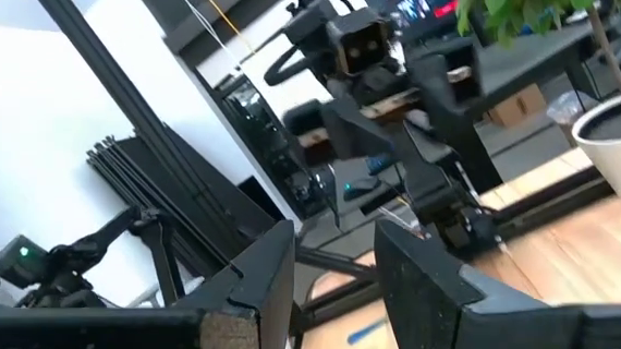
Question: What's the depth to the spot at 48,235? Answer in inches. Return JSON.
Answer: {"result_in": 103.2}

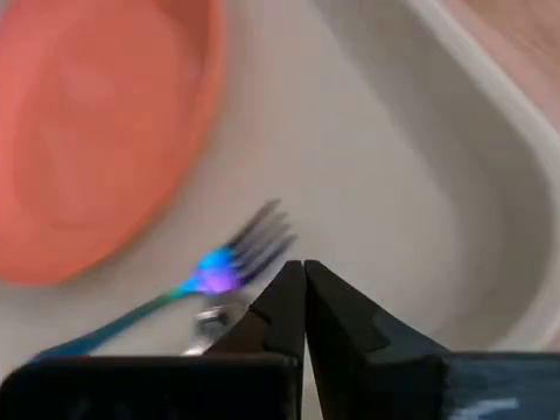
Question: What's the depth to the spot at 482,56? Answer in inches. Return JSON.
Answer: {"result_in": 6.8}

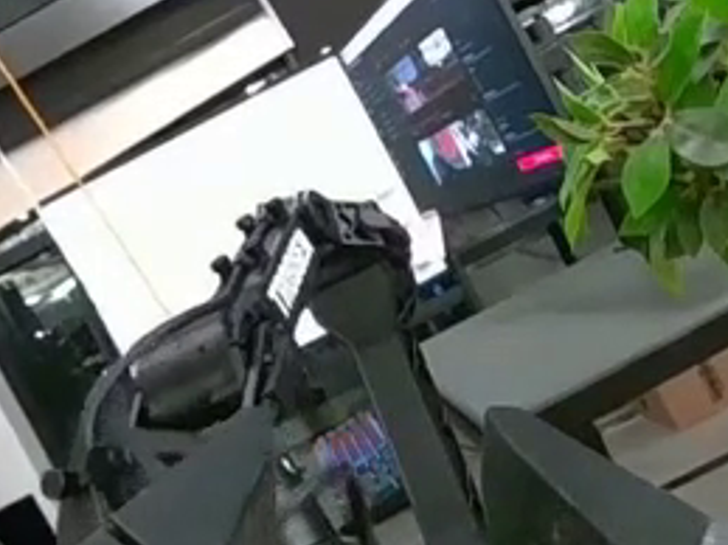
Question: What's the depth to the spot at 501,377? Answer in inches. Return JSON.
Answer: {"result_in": 46.7}

